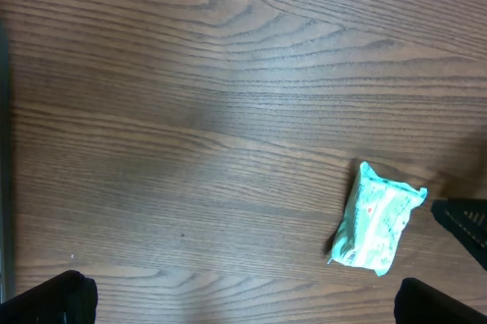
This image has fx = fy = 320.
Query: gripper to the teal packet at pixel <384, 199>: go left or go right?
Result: right
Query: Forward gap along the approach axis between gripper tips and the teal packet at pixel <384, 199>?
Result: 227 millimetres
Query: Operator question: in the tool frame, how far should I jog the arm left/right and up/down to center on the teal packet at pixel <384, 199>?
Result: right by 151 millimetres, down by 100 millimetres
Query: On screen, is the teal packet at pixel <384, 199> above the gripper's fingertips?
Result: yes
